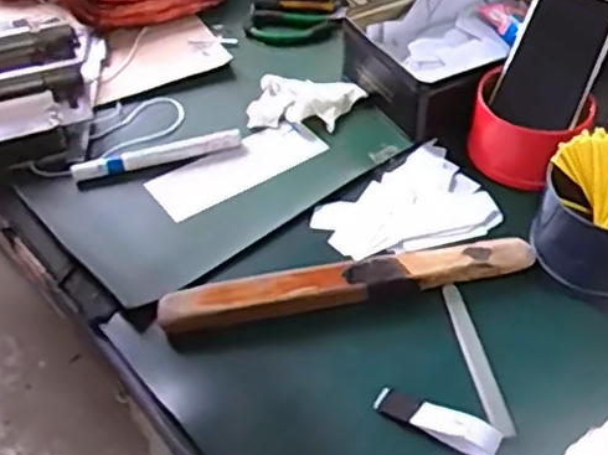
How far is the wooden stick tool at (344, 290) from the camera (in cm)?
58.6
